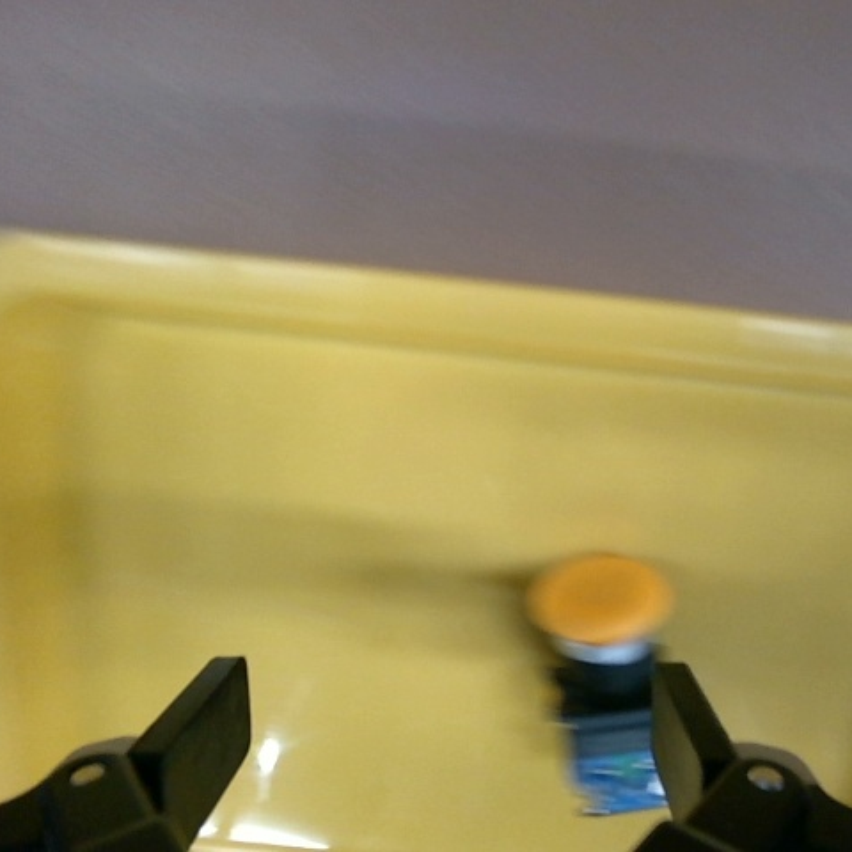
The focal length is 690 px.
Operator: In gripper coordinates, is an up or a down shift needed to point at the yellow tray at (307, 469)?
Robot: up
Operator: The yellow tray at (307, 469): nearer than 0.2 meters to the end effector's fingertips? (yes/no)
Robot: yes
